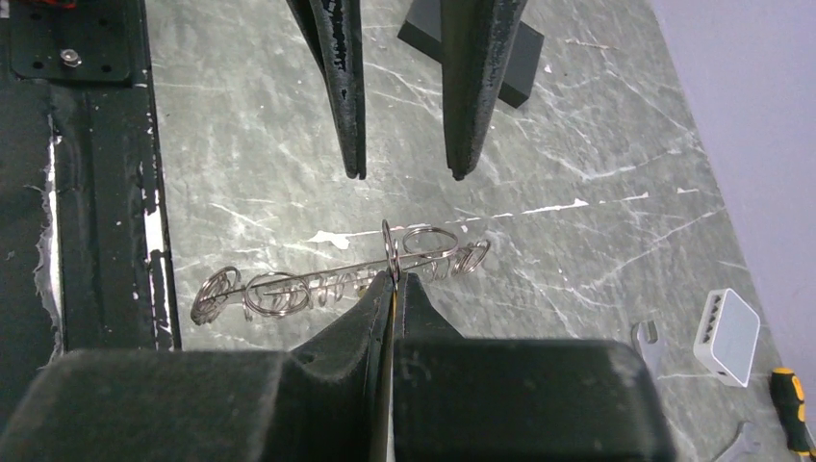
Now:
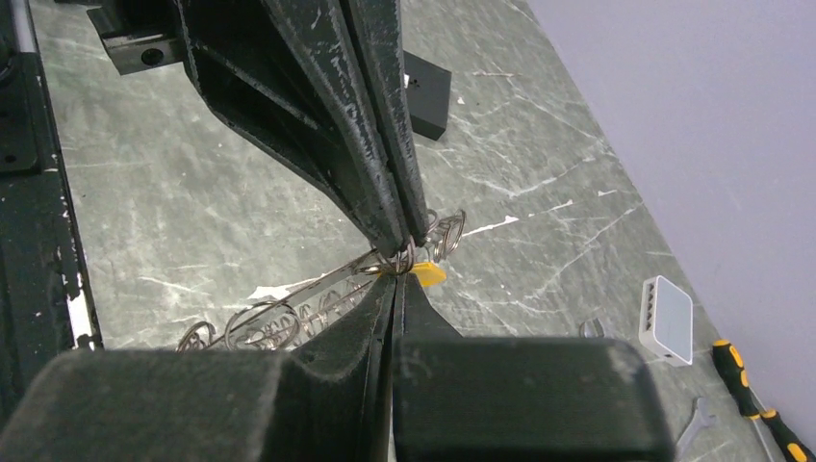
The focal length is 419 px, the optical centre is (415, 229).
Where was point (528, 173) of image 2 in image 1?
[606, 157]
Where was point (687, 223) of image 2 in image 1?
[772, 238]
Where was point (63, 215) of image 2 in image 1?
[148, 131]
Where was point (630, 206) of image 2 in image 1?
[710, 209]
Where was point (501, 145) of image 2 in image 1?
[583, 123]
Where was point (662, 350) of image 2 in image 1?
[717, 366]
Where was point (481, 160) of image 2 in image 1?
[559, 135]
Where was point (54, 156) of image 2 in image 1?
[144, 71]
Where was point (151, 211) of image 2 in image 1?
[227, 139]
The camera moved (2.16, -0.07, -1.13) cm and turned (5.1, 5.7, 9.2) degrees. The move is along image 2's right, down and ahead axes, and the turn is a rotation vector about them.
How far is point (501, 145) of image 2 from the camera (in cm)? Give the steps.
Same point in image 1: (583, 123)
Lens distortion: small
Without the rotation = (583, 123) rotated by (-5.1, -5.7, -9.2) degrees = (519, 144)
Shift in x = 519 - 501 = 18 px
Pixels from centre = 519 - 415 = 104 px
Depth = (focal length * move right - pixels from centre * move ahead) / shift = (419 * 2.16 - 104 * (-1.13)) / 18 = (905.04 - (-117.52)) / 18 = 1022.56 / 18 = 56.8 cm
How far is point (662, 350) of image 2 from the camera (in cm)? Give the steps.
Same point in image 1: (717, 366)
Lens distortion: small
Without the rotation = (717, 366) rotated by (-5.1, -5.7, -9.2) degrees = (685, 352)
Shift in x = 685 - 662 = 23 px
Pixels from centre = 685 - 415 = 270 px
Depth = (focal length * move right - pixels from centre * move ahead) / shift = (419 * 2.16 - 270 * (-1.13)) / 23 = (905.04 - (-305.1)) / 23 = 1210.14 / 23 = 52.6 cm
